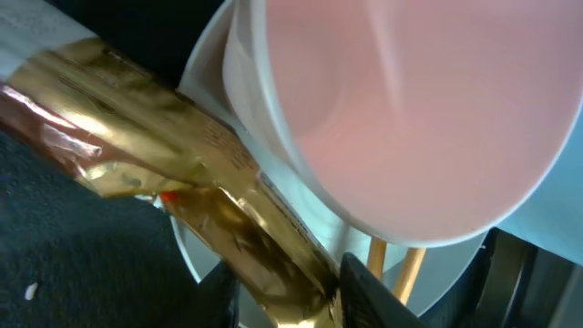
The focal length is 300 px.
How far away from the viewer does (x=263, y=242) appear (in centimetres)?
8.0

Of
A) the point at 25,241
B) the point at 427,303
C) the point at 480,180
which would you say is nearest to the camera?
the point at 480,180

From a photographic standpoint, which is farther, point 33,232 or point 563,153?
point 33,232

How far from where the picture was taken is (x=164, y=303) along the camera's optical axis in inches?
5.02

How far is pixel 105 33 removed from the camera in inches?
4.08

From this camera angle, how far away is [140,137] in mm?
71

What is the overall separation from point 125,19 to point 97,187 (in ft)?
0.22

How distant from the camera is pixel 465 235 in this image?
0.06 m

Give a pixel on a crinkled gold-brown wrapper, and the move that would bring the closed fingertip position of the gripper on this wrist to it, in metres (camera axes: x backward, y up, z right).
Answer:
(182, 173), offset (0.020, 0.031, -0.027)

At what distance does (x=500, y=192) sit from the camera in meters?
0.06

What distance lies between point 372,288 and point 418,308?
121 mm

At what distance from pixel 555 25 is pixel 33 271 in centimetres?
17.3

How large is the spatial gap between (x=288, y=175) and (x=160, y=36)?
3.03 inches

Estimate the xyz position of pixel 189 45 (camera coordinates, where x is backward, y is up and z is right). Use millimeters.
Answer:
(-116, 47, -40)

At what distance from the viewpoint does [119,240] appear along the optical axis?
0.381 feet

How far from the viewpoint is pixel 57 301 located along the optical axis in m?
0.11

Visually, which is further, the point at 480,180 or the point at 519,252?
the point at 519,252

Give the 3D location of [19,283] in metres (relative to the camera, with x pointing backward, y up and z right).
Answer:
(-0.104, -0.042, -0.097)
